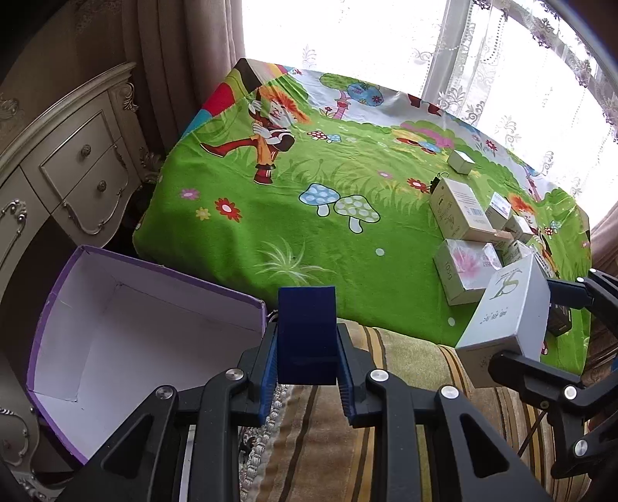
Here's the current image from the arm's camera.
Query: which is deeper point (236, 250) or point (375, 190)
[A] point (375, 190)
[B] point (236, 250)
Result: A
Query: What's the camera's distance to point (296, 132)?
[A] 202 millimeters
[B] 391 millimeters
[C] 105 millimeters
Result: B
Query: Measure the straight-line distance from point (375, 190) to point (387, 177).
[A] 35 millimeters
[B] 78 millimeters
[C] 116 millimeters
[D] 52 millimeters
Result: D
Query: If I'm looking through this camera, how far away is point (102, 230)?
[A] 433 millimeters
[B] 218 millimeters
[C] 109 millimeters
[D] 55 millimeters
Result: A
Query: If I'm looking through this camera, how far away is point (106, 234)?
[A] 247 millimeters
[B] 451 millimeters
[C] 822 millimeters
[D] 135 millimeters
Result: B
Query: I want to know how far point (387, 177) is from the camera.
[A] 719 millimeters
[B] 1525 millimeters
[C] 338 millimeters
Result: C
